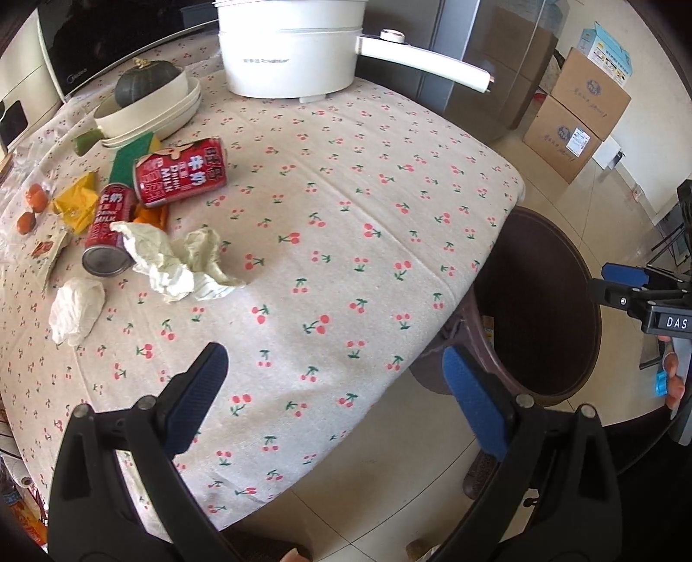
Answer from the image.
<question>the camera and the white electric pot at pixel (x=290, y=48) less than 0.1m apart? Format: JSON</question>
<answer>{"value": false}</answer>
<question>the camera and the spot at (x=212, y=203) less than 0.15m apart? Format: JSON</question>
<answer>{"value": false}</answer>
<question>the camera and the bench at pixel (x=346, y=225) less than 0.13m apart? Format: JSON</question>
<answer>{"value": false}</answer>
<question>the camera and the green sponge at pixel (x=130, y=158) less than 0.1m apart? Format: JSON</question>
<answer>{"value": false}</answer>
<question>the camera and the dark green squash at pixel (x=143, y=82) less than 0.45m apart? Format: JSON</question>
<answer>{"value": true}</answer>
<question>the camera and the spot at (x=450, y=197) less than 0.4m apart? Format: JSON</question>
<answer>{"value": true}</answer>
